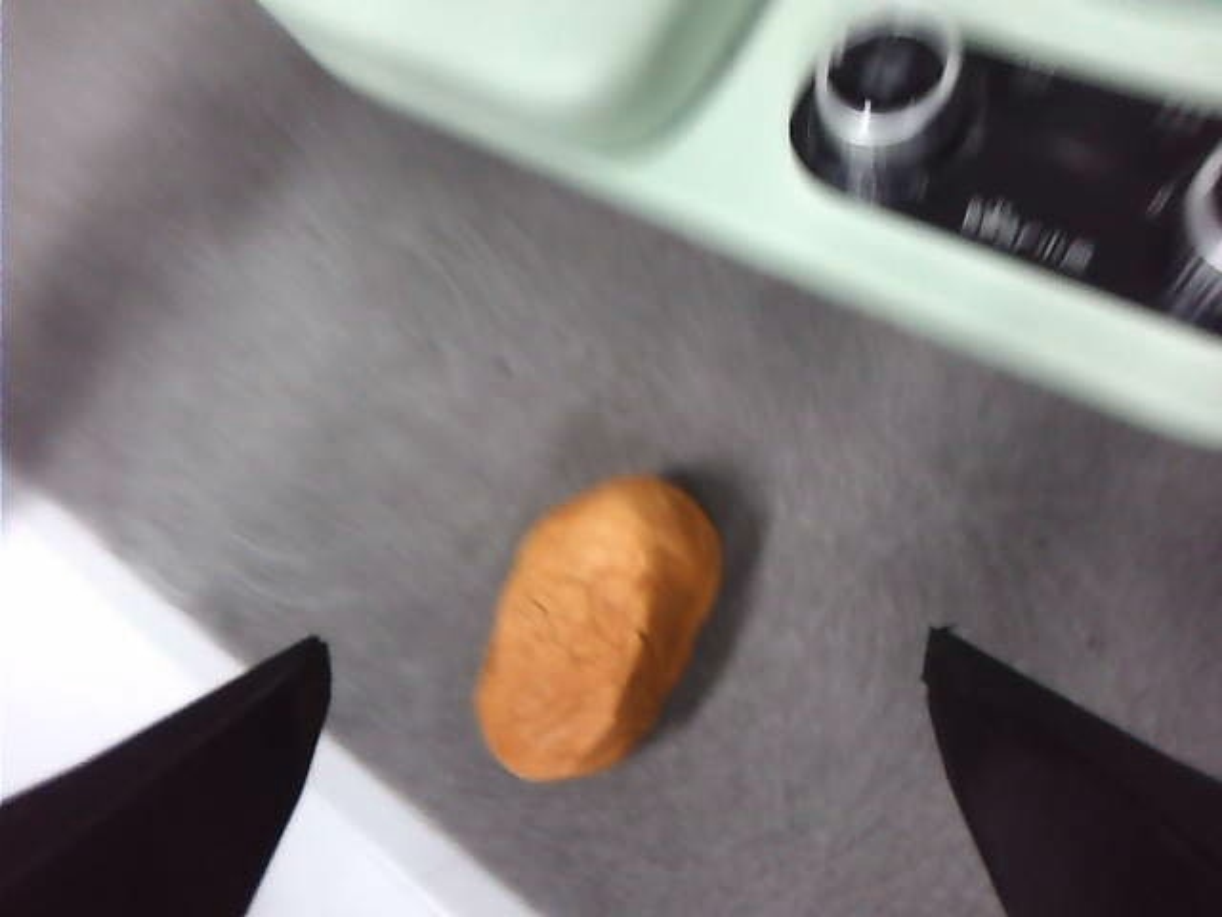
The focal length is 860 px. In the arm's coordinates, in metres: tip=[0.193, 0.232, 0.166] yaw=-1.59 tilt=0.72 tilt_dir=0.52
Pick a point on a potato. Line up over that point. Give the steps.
Potato: pixel (608, 593)
Going straight down, the gripper lands at: (826, 663)
Gap right in the image ≈ -0.048 m
Gap up in the image ≈ 0.018 m
Image right, in the arm's axes = (cos(yaw), sin(yaw)) = (cos(-1.59), sin(-1.59)) = (-0.019, -1.000)
Image up, in the arm's axes = (-sin(yaw), cos(yaw)) = (1.000, -0.019)
Move = gap right × image right + gap up × image up = -0.048 × (-0.019, -1.000) + 0.018 × (1.000, -0.019) = (0.019, 0.048) m
New position = tip + move = (0.193, 0.232) + (0.019, 0.048) = (0.212, 0.280) m
Distance to move = √(0.019² + 0.048²) = 0.052 m
Lined up to begin with (within 0.02 m)? 0.052 ≥ 0.02, so no
